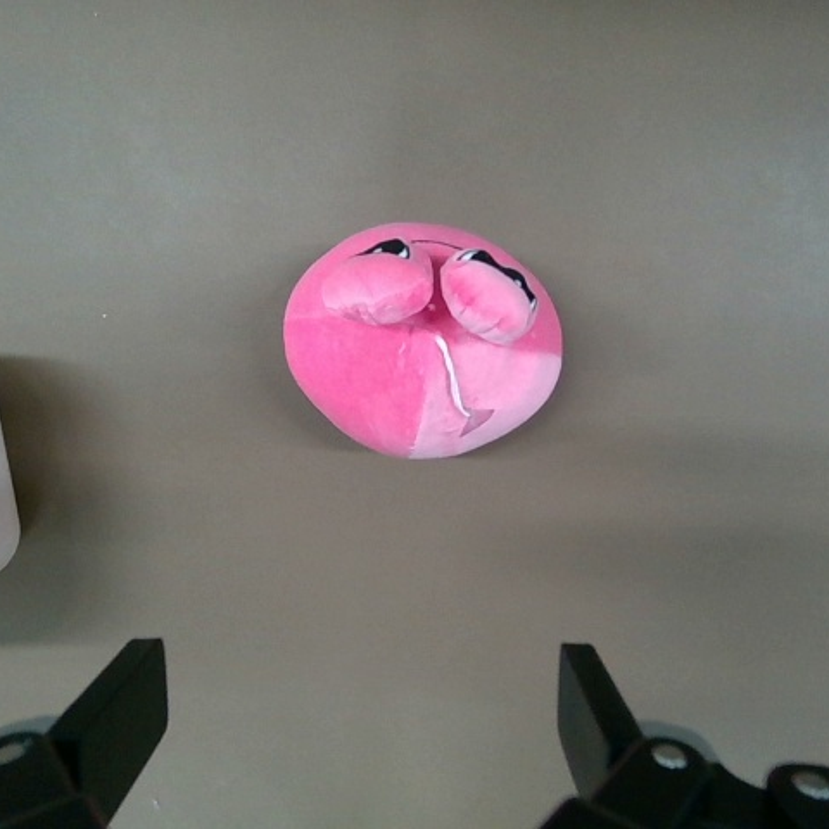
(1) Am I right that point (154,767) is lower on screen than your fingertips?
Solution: Yes.
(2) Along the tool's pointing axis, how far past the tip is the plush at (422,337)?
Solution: About 22.6 centimetres.
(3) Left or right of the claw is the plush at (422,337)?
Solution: Right.
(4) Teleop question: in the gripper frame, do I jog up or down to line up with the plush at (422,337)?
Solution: Up.
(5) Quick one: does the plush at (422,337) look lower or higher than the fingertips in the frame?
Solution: Higher.
